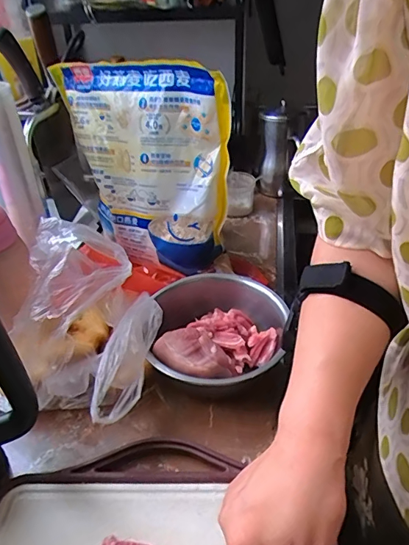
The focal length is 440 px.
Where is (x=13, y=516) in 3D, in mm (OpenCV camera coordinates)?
(-169, 217, 387)

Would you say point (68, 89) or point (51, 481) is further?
point (68, 89)

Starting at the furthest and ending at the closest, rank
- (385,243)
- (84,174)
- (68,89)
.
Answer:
(84,174)
(68,89)
(385,243)

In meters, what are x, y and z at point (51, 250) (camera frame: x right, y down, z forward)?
(-0.149, -0.021, 0.427)

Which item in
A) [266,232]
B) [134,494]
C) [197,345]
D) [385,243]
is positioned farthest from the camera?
[266,232]

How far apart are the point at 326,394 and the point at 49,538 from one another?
0.876 feet

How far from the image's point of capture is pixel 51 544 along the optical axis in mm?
365

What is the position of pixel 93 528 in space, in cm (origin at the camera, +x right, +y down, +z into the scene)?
(-9.5, 22.0, 37.4)

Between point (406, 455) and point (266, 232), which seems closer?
point (406, 455)

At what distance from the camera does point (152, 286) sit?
647 mm

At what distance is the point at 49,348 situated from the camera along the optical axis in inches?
16.57

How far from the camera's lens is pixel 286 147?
89.0 cm

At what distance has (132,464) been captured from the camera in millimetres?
439

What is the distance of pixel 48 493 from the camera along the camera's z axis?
1.320 feet

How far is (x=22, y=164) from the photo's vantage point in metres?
0.545

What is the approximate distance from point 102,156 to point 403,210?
492mm

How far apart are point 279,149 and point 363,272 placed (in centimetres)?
61.5

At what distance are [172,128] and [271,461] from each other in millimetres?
429

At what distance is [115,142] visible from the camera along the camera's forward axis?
62.2 cm

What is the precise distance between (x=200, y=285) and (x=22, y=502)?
12.27 inches

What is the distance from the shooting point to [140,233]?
642 millimetres

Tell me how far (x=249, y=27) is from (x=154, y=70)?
46.0 cm

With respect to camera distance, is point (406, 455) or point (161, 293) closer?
point (406, 455)
